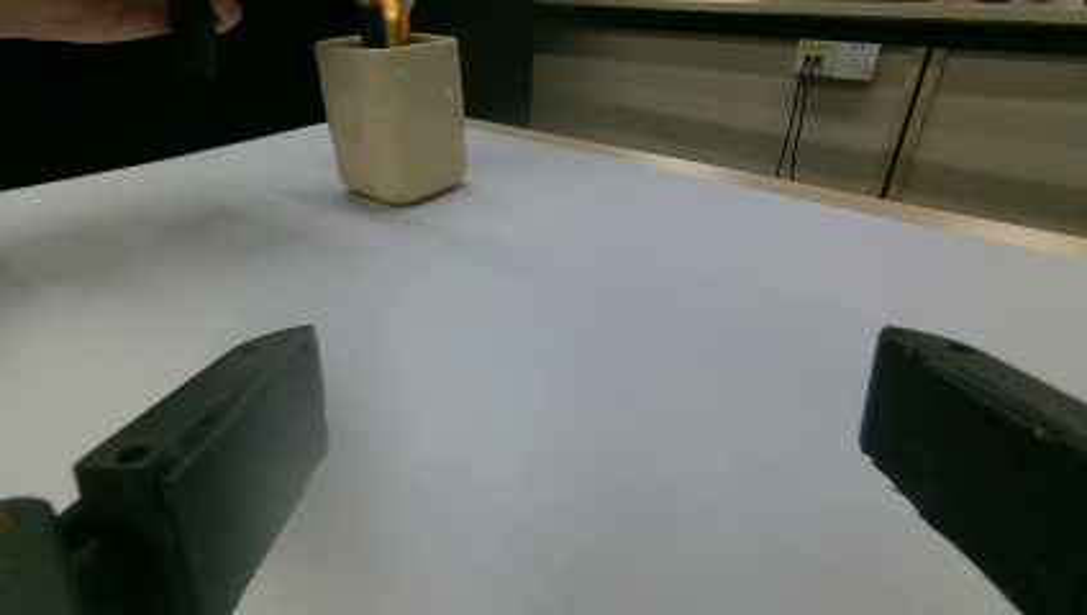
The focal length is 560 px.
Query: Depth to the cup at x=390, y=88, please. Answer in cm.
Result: Roughly 36.5 centimeters
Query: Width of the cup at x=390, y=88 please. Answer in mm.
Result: Roughly 98 millimeters
